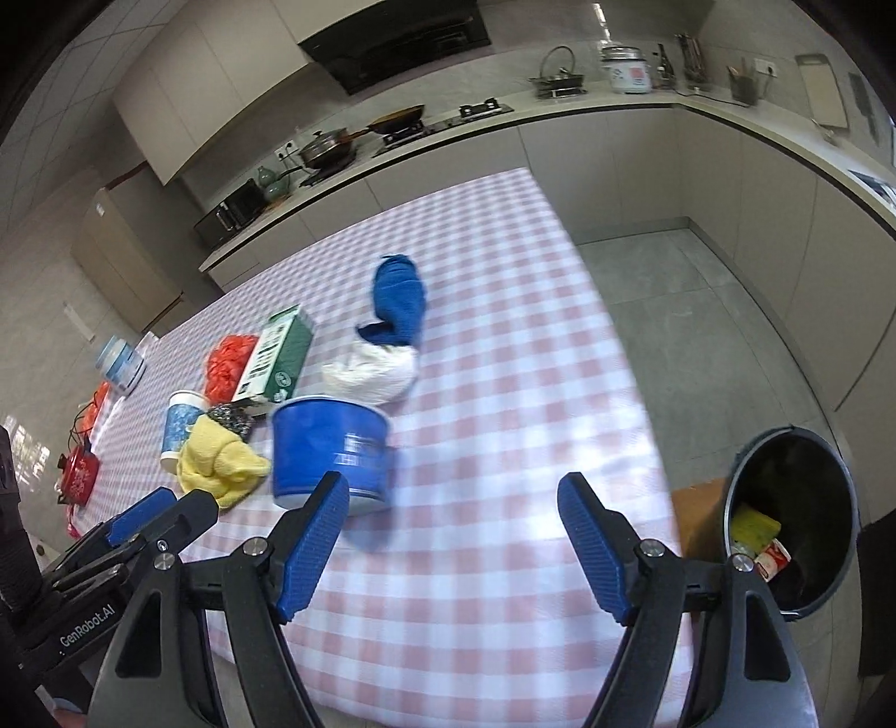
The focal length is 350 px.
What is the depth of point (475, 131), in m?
1.272
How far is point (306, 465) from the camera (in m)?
0.166
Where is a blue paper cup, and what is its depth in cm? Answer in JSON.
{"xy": [322, 433], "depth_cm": 17.5}
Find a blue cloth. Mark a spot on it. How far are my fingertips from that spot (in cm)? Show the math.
Where the fingertips would meet: at (452, 481), depth ≈ 12.9 cm
Blue cloth: at (399, 294), depth ≈ 28.8 cm
Ahead = object depth − fingertip depth = 28.8 − 12.9 = 15.9 cm
Right of the fingertips ≈ -4.5 cm
Down from the fingertips ≈ -11.6 cm
Total distance = √(ahead² + right² + down²) = √(15.9² + (-4.5)² + (-11.6)²) = 20.2 cm
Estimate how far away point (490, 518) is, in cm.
18.5
